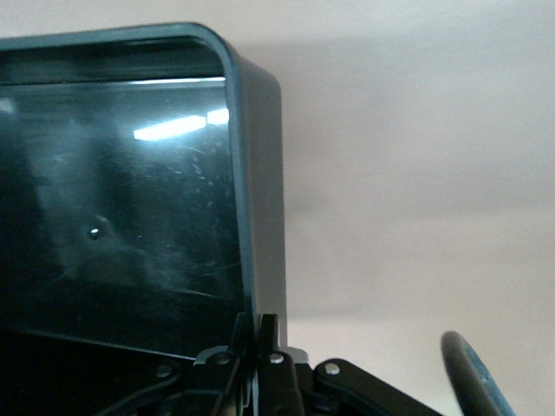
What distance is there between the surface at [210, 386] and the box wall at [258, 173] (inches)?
2.8 inches
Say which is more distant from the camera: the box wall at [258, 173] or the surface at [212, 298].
The surface at [212, 298]
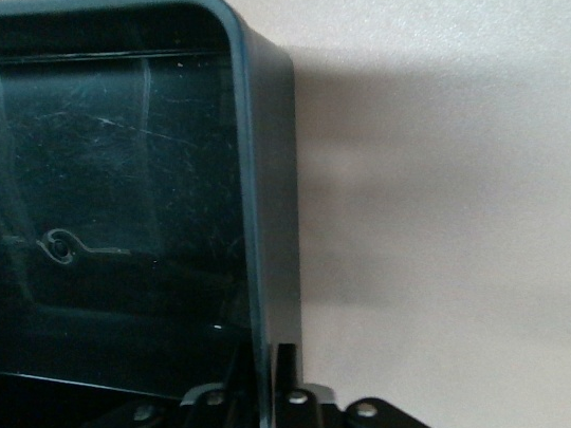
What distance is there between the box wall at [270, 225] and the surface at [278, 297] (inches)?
1.3 inches
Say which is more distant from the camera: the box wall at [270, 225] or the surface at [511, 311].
The surface at [511, 311]
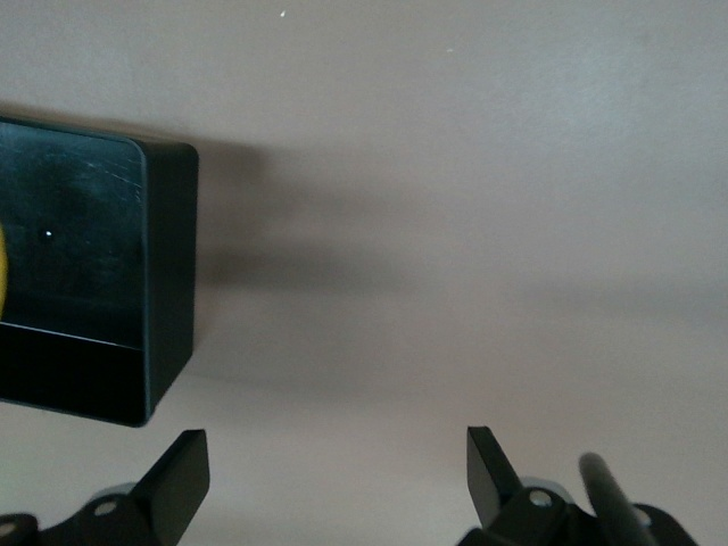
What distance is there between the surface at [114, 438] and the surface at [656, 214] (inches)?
24.5 inches
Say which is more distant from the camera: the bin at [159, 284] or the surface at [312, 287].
The surface at [312, 287]
